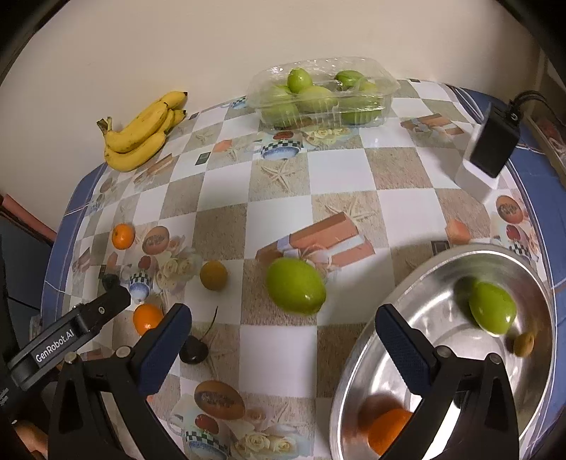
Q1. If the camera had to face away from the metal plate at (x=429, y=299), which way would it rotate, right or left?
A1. left

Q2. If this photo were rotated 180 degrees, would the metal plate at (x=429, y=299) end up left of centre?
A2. yes

